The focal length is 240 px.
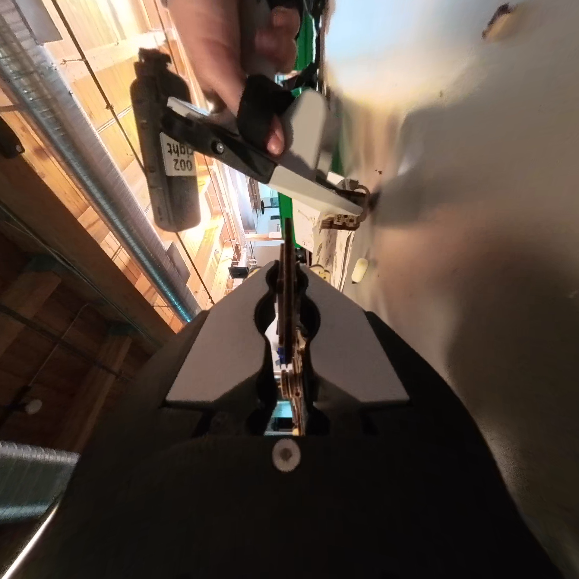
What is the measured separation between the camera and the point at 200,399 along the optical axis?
2.53 inches

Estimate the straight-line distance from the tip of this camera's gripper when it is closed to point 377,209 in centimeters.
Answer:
7.6

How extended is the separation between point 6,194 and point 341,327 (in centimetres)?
294.1

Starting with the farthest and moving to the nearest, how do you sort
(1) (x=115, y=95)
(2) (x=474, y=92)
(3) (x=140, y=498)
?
(1) (x=115, y=95) > (2) (x=474, y=92) > (3) (x=140, y=498)

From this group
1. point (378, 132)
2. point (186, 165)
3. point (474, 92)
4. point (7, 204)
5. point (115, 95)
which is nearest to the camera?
point (474, 92)

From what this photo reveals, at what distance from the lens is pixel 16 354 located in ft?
7.489

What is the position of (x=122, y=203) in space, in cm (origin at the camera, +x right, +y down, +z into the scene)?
(-172.7, -89.2, 250.9)

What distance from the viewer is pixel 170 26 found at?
14.069 feet

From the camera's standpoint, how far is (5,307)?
1819mm

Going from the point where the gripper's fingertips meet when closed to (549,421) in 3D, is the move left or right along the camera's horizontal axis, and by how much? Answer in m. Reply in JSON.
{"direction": "right", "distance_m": 0.056}

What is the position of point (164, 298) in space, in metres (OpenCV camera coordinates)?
(-1.829, 0.135, 3.564)

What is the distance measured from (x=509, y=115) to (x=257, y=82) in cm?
13.2

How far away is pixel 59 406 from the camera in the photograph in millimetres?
2662

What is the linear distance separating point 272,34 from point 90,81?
439.9 centimetres

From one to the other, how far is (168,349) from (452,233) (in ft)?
0.343

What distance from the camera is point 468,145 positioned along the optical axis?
76 millimetres

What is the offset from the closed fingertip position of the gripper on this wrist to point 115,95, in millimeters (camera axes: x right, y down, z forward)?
(-2547, -2828, 3412)

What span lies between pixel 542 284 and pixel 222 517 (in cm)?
7.9

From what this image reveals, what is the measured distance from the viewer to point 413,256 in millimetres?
116

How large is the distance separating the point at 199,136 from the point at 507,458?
0.202 m

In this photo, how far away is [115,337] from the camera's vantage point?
3.313 metres

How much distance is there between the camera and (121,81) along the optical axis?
12.065ft

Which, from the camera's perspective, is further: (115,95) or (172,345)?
(115,95)

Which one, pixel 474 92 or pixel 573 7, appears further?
pixel 474 92

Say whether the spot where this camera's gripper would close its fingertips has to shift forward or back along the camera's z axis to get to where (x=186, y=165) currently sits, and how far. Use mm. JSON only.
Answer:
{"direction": "forward", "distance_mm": 61}

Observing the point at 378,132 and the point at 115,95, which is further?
the point at 115,95

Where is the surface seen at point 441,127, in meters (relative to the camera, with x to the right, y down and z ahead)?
(0.057, -0.060, 0.091)
